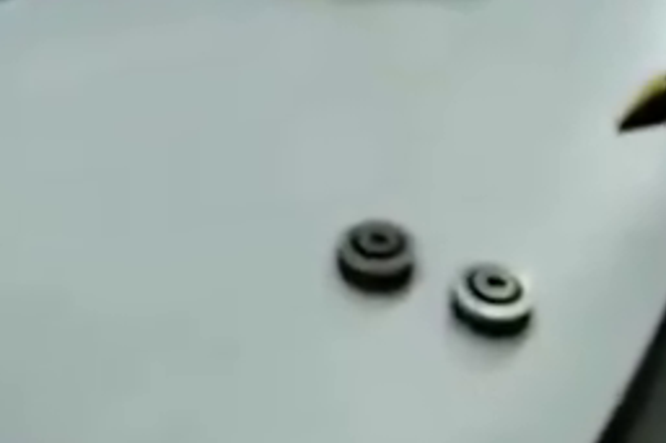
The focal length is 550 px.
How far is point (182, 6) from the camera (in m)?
0.74
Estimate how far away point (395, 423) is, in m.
0.22
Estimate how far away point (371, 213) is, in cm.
34.5
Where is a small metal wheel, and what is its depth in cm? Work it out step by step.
Pixel: (377, 247)
Endpoints: (338, 256), (413, 256)
Apparent span = 413 - 338 = 75 px
Actual span ≈ 3.9 cm
Depth = focal length × actual span / apparent span = 550 × 3.9 / 75 = 28.6 cm
